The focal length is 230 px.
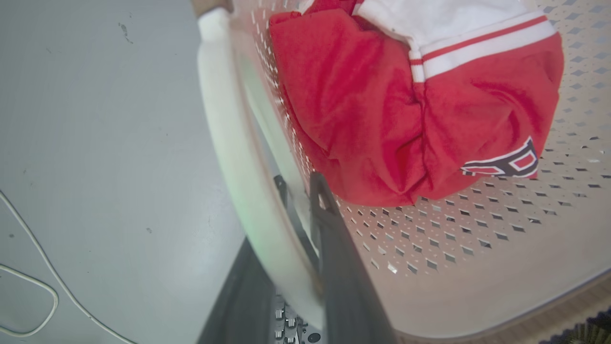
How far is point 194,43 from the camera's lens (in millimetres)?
400

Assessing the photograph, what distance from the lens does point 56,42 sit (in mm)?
411

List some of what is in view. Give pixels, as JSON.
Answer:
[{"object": "partial block letter", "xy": [513, 162]}, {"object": "red garment", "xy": [381, 119]}, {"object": "laundry basket", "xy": [477, 248]}]

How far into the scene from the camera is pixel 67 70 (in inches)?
16.25
